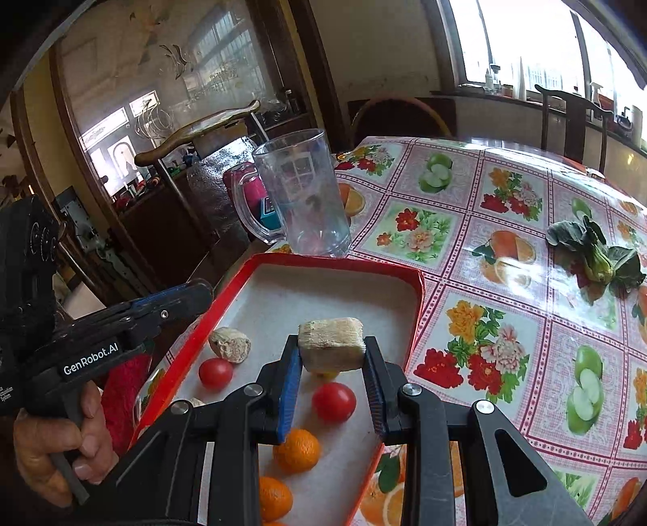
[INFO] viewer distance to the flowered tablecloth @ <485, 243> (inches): 10.0
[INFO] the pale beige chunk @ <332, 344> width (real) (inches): 1.1
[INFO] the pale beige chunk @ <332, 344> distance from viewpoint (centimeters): 10.5
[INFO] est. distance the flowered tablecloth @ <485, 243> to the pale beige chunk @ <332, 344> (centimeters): 24.9
